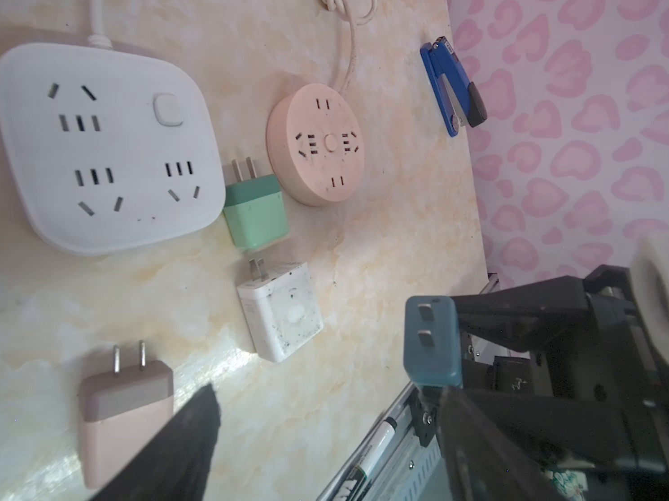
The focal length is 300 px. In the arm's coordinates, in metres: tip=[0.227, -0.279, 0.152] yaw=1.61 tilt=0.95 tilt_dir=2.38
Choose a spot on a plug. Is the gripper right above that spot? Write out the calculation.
Plug: at (126, 399)
Going straight down, the gripper lands at: (163, 338)
Offset right in the picture ≈ -0.024 m
Offset up in the picture ≈ -0.022 m
Picture right, in the arm's axes = (cos(yaw), sin(yaw)) = (cos(1.61), sin(1.61)) = (-0.039, 0.999)
Picture up, in the arm's axes = (-sin(yaw), cos(yaw)) = (-0.999, -0.039)
Move = offset right × picture right + offset up × picture up = -0.024 × (-0.039, 0.999) + (-0.022) × (-0.999, -0.039) = (0.023, -0.023) m
Goal = tip + move = (0.227, -0.279) + (0.023, -0.023) = (0.250, -0.302) m
Length of the move = √(0.023² + (-0.023)²) = 0.033 m
Lined up (within 0.02 m)? 0.033 ≥ 0.02, so no
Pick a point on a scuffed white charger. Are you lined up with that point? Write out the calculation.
Scuffed white charger: at (279, 300)
Going straight down, the gripper lands at: (163, 338)
Offset right in the picture ≈ 0.068 m
Offset up in the picture ≈ 0.021 m
Picture right, in the arm's axes = (cos(yaw), sin(yaw)) = (cos(1.61), sin(1.61)) = (-0.039, 0.999)
Picture up, in the arm's axes = (-sin(yaw), cos(yaw)) = (-0.999, -0.039)
Move = offset right × picture right + offset up × picture up = 0.068 × (-0.039, 0.999) + 0.021 × (-0.999, -0.039) = (-0.024, 0.067) m
Goal = tip + move = (0.227, -0.279) + (-0.024, 0.067) = (0.203, -0.212) m
Length of the move = √((-0.024)² + 0.067²) = 0.071 m
Lined up (within 0.02 m)? 0.071 ≥ 0.02, so no
